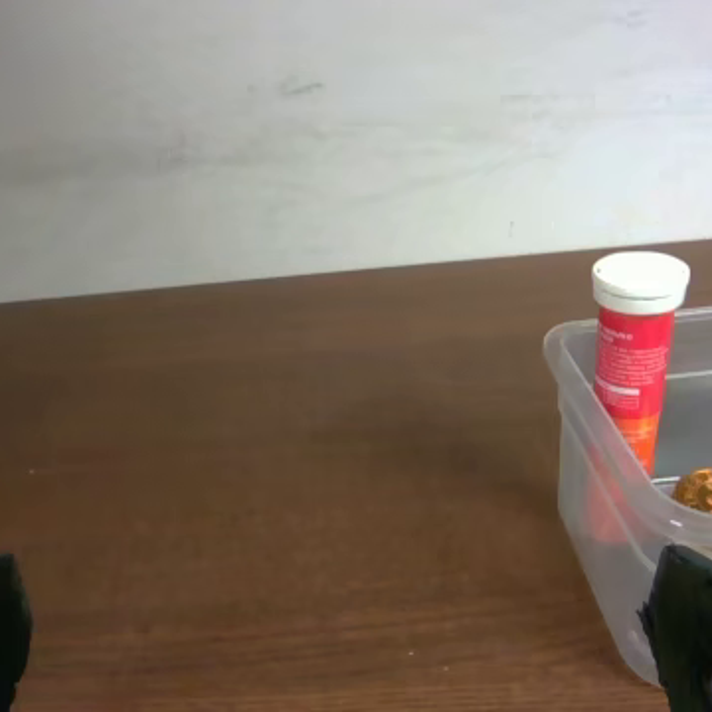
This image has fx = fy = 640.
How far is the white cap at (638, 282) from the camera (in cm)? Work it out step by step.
True span ≈ 3.3 cm
Edge pixels: (594, 282), (687, 282)
Span in pixels = 687 - 594 = 93 px
Depth = focal length · true span / span in pixels = 640 · 3.3 / 93 = 22.7 cm
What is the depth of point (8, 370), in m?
0.518
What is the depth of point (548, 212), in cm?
60.0
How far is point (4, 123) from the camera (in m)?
0.560
